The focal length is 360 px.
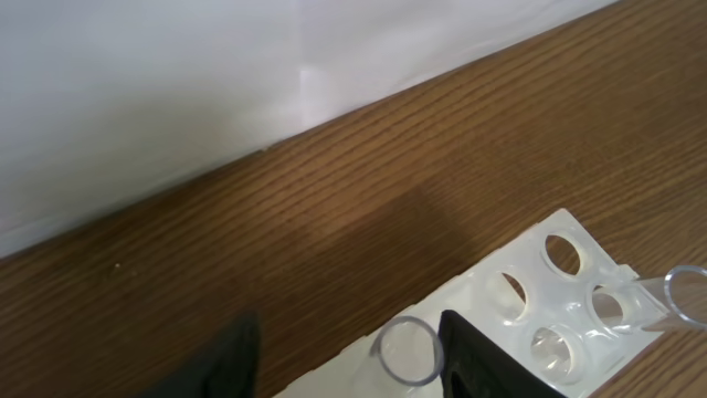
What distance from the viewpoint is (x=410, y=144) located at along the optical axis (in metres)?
0.27

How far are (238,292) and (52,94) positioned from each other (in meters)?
0.13

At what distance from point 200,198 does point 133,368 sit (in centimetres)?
10.6

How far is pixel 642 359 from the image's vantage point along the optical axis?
0.21 meters

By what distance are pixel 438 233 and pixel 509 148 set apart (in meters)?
0.10

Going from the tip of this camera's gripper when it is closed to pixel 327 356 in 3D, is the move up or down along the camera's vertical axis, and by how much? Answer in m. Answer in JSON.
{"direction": "down", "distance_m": 0.053}

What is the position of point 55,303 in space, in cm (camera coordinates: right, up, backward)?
(-17.1, -6.1, -20.8)

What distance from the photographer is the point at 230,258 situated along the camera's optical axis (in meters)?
0.22

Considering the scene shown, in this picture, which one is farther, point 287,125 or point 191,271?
point 287,125

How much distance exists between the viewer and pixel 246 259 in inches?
8.82

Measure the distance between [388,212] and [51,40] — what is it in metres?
0.19

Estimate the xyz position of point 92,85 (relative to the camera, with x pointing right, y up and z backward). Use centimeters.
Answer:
(-11.7, 5.2, -16.3)

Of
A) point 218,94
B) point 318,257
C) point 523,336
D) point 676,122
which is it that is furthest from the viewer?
point 676,122

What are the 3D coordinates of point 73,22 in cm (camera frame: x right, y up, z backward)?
(-10.8, 7.0, -13.9)

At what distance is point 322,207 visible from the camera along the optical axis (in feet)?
0.79

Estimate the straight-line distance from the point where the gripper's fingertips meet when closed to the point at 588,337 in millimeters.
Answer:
87

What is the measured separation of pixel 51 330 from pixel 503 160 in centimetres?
31.2

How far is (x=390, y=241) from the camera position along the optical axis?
0.769ft

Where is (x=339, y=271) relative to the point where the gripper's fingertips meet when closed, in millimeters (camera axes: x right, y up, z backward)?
(-5, -9, -127)

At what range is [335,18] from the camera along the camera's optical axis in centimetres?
20.2

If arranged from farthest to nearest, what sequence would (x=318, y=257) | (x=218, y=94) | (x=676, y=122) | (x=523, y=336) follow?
(x=676, y=122), (x=318, y=257), (x=218, y=94), (x=523, y=336)

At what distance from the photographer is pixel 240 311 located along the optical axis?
0.690 feet

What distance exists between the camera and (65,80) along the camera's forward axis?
0.509ft

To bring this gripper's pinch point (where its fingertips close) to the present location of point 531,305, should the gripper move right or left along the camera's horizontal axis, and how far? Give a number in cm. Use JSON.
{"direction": "right", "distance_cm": 6.6}

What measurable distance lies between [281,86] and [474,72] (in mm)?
179

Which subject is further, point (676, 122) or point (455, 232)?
point (676, 122)

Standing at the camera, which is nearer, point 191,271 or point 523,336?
point 523,336
